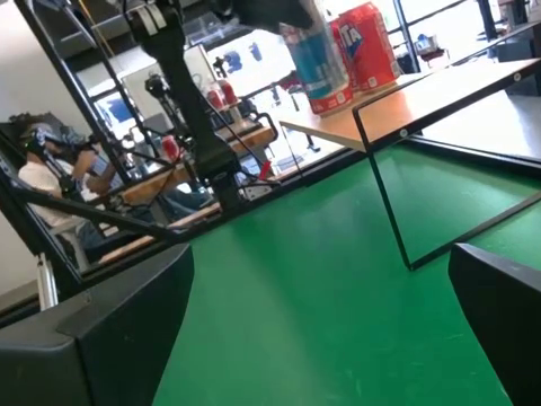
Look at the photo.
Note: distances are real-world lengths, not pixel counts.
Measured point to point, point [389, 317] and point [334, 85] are 34.5cm apart.
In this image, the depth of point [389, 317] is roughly 33.8cm.
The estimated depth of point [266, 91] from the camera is 359.8cm.
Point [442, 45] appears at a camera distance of 336.7cm.
